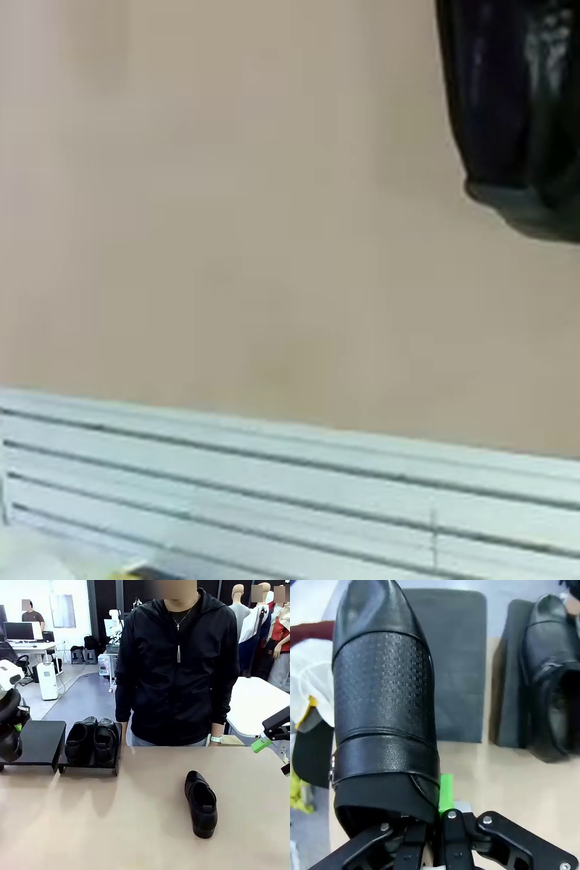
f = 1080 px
The surface at (x=61, y=533) is farther from the camera than the surface at (x=78, y=291) by 11.2 inches.
Relative to the camera, the surface at (x=285, y=267) sits at a depth of 21.2 inches.
Between the surface at (x=171, y=291) and the surface at (x=554, y=139), the greater distance from the camera belongs to the surface at (x=171, y=291).
The range from the camera to the surface at (x=249, y=398) is 22.4 inches.
The surface at (x=58, y=357) is at a depth of 26.4 inches.
The actual distance between the surface at (x=285, y=267) and the surface at (x=171, y=291) is close to 3.3 inches.
